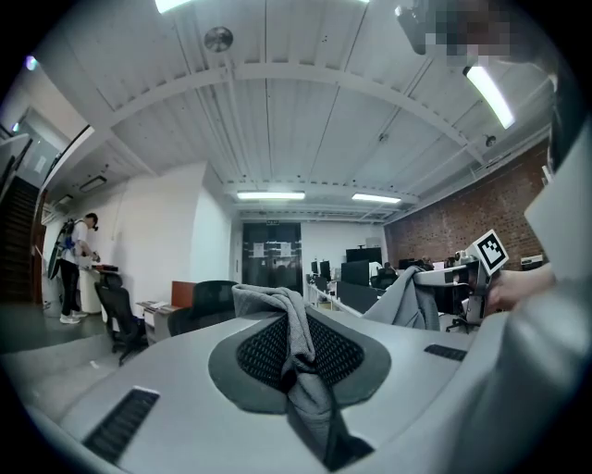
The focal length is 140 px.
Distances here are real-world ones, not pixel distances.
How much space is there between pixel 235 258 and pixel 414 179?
204.15 inches

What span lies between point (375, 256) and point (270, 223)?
347.5 centimetres

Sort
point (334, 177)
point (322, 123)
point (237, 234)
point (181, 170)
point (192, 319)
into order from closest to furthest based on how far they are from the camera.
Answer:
point (192, 319) → point (322, 123) → point (181, 170) → point (334, 177) → point (237, 234)

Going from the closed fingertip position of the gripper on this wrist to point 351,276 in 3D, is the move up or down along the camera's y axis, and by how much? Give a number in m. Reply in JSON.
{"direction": "down", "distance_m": 0.381}

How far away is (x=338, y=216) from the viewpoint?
4411mm

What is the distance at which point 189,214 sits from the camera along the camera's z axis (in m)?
1.741

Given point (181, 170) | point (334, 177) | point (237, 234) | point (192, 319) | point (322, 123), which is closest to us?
point (192, 319)

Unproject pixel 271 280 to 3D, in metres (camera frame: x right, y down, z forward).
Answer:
(-0.722, 1.311, 4.290)

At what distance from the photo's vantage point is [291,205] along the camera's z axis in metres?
3.593

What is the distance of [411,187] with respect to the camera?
276.7 centimetres

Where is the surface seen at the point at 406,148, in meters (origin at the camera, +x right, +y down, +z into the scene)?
(1.840, -1.480, 1.700)

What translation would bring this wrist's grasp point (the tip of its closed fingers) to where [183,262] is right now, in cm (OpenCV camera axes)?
(-150.5, 27.0, 148.6)

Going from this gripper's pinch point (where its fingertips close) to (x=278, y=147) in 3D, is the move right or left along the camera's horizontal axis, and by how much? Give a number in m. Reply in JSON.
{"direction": "left", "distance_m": 0.242}

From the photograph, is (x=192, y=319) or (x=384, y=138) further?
(x=384, y=138)

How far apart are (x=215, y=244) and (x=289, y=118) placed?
234.7cm

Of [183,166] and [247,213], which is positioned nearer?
[183,166]

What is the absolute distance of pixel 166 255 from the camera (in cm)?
158.0

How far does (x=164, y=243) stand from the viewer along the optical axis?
1.607 meters

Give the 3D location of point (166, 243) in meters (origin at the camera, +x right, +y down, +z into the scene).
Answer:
(-1.841, 0.064, 1.616)

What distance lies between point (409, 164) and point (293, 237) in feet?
12.036

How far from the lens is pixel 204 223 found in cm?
203.7

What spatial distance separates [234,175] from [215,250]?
4.864ft

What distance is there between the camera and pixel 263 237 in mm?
4560

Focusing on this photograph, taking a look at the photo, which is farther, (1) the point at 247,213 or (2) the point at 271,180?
(1) the point at 247,213

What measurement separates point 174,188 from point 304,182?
2449 mm

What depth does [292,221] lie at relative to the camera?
4681 mm

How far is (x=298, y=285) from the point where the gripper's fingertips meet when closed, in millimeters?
4424
